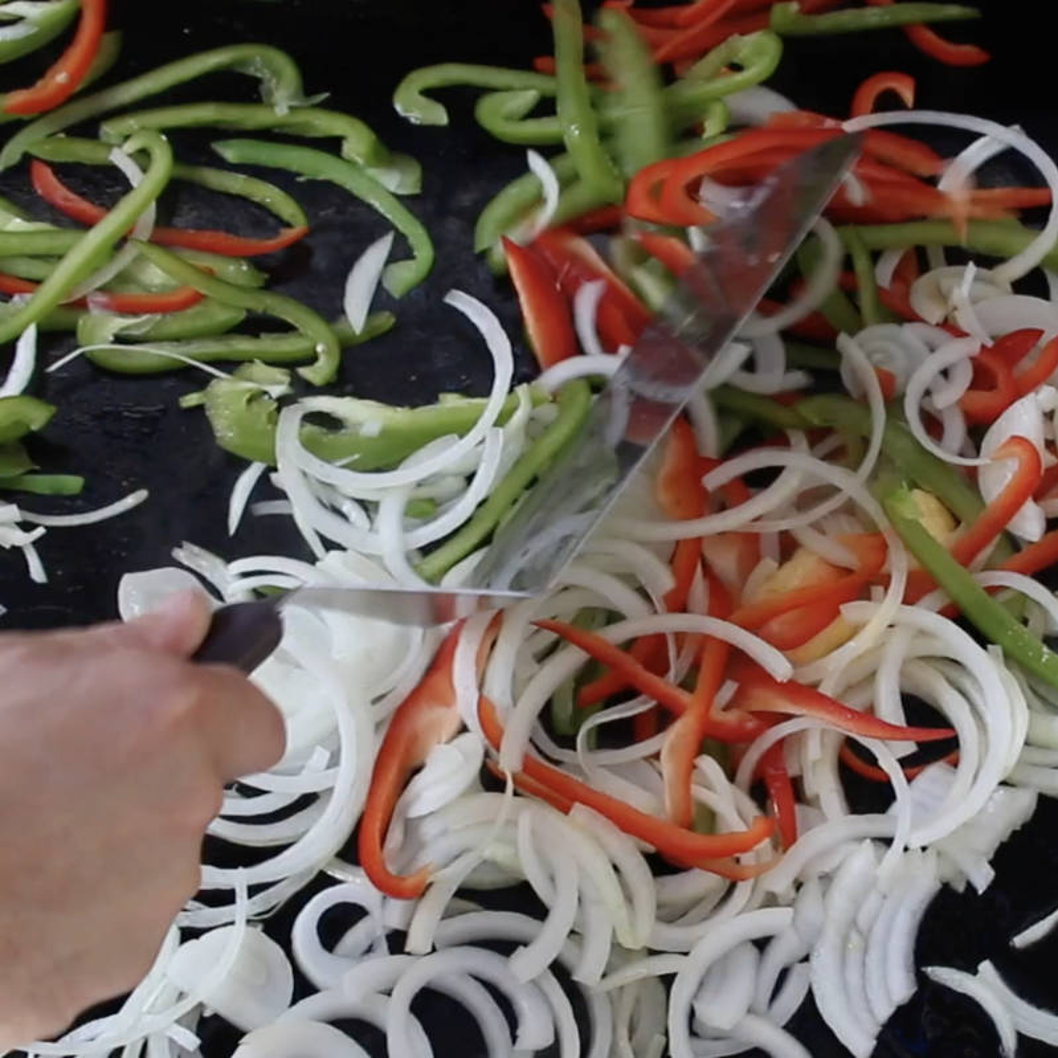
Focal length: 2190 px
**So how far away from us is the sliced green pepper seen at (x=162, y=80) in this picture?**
24.8 inches

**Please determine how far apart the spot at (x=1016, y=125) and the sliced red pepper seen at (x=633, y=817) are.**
9.5 inches

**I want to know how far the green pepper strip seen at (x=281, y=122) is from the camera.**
24.7 inches

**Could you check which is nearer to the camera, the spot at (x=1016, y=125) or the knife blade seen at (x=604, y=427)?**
the knife blade seen at (x=604, y=427)

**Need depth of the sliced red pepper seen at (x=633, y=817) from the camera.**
20.9 inches

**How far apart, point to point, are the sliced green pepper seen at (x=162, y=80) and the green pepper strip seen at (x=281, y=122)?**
1.5 inches

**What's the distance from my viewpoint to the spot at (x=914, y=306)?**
23.6 inches

